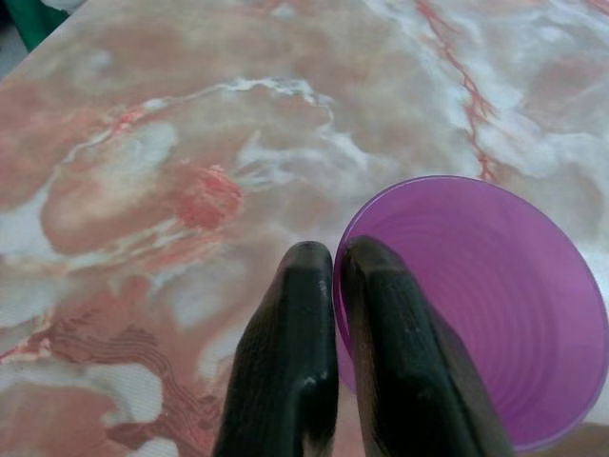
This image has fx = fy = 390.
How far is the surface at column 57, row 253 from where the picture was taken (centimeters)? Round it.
19 centimeters.
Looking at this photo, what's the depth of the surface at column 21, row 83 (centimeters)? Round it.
25 centimeters.
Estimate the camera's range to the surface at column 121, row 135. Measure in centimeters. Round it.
23 centimeters.
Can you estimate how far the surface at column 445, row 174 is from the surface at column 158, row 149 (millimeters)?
171 millimeters.
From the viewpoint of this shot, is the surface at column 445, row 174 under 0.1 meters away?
No.
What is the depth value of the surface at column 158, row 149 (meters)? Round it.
0.23 meters.
